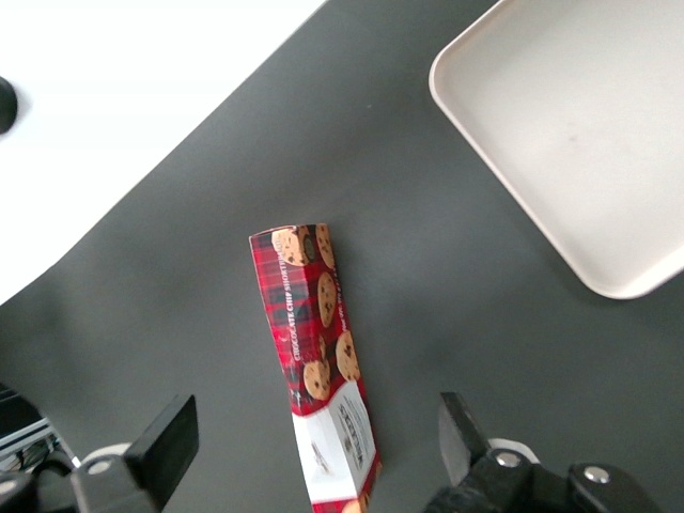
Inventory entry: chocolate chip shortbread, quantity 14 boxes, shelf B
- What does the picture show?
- A red tartan box of chocolate chip shortbread lies on a dark grey surface near a pale tray, with black gripper fingers at the bottom edge.
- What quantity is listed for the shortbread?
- The listed quantity is 14 boxes.
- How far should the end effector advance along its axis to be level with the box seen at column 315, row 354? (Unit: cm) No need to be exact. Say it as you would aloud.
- fifteen centimetres
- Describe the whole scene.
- A dark grey tabletop holds a long red tartan box with cookies pictured on it, and a pale, round-cornered tray sits at the upper right. The top left is a bright white area with a small black object at the edge. Black gripper parts reach in from the bottom left and bottom right.
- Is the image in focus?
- It is mostly sharp, though the bright area at the top left is overexposed.
